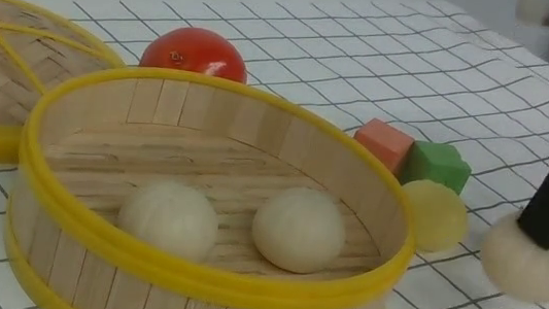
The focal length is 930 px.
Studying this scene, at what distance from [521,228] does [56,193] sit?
0.869 ft

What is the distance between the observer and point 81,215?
426 mm

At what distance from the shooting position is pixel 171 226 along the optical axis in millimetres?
457

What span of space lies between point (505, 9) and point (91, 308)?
3.340ft

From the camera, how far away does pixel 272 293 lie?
1.397ft

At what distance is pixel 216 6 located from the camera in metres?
0.925

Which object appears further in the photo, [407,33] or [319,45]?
[407,33]

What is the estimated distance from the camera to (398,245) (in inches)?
20.06

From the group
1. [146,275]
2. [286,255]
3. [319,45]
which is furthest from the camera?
[319,45]

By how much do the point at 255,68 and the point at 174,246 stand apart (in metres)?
0.386

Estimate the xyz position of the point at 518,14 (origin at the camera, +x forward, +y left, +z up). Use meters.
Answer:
(0.484, -0.120, 0.068)

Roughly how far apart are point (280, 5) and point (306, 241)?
1.727ft

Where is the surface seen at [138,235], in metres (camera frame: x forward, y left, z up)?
(0.455, 0.067, -0.040)

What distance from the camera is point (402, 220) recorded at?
0.530 metres

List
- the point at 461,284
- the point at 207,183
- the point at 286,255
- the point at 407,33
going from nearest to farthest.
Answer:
the point at 286,255, the point at 207,183, the point at 461,284, the point at 407,33

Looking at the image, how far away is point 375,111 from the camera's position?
820 mm

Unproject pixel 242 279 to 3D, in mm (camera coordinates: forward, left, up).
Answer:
(422, 14, -57)

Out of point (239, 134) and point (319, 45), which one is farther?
point (319, 45)

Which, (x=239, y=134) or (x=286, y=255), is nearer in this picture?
(x=286, y=255)

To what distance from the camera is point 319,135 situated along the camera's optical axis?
1.970 feet

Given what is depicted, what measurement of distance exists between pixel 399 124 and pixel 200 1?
0.242 meters

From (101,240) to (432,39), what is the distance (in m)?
0.704

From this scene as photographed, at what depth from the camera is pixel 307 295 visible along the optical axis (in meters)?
0.434
